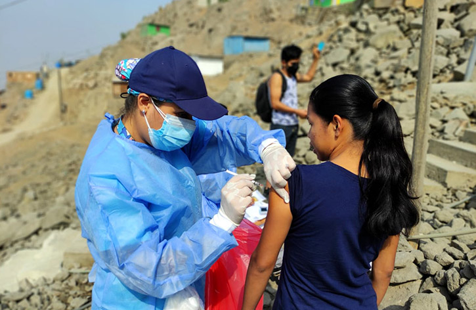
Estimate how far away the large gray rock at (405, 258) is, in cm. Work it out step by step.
Opposite edges: (395, 260), (414, 260)
True span ≈ 13.3 cm
Span in the image = 414 - 395 = 19 px
Focal length ≈ 330 px
Distance = focal length × true span / span in the image = 330 × 13.3 / 19 = 231.0 cm
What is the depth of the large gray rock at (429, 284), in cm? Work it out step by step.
Opposite edges: (418, 292), (435, 281)
True span ≈ 12.6 cm
Span in the image = √((435 - 418)² + (292 - 281)²) = 20 px
Distance = focal length × true span / span in the image = 330 × 12.6 / 20 = 207.9 cm
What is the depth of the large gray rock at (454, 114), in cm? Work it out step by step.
Opposite edges: (443, 118), (468, 118)
True span ≈ 34.9 cm
Span in the image = 468 - 443 = 25 px
Distance = focal length × true span / span in the image = 330 × 34.9 / 25 = 460.7 cm
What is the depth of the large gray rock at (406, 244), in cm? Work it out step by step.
Opposite edges: (397, 248), (414, 248)
True span ≈ 12.9 cm
Span in the image = 414 - 397 = 17 px
Distance = focal length × true span / span in the image = 330 × 12.9 / 17 = 250.4 cm
